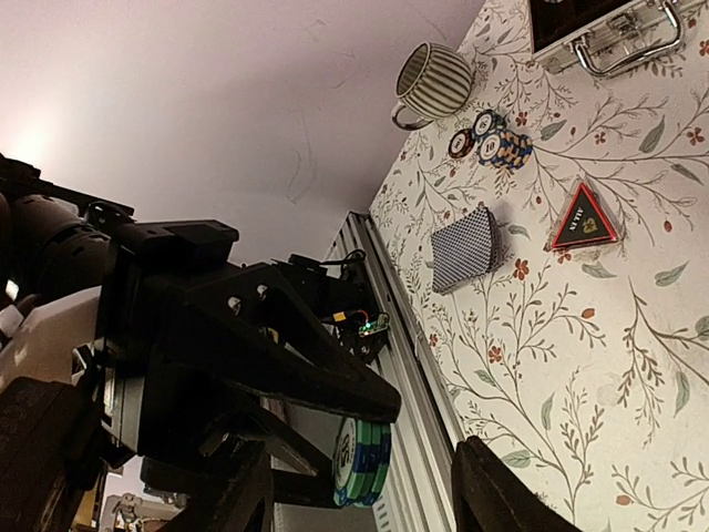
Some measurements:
the spot at pixel 71,235 z-depth (inches) ... 5.2
the spot at pixel 71,235 to the spot at pixel 661,81 straight line (inches) ... 15.2
viewer distance to the spot at pixel 60,69 (inches) ... 17.6
the spot at pixel 661,81 camera depth (inches) ... 7.9
line length the spot at pixel 75,461 to the spot at pixel 635,284 (inches) ... 11.5
range to the spot at pixel 75,461 (inches) ... 2.5
the spot at pixel 175,101/the spot at pixel 356,222 farther from lens ... spot at pixel 356,222
